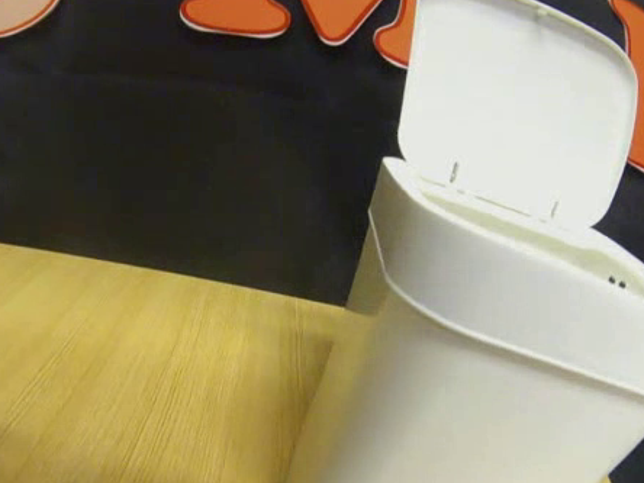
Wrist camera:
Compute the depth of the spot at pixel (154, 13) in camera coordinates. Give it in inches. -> 17.7
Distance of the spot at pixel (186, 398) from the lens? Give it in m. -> 0.419
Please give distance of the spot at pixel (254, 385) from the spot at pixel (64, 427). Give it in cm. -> 20.4
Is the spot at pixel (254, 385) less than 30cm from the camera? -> No.
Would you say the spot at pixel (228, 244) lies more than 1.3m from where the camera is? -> No.
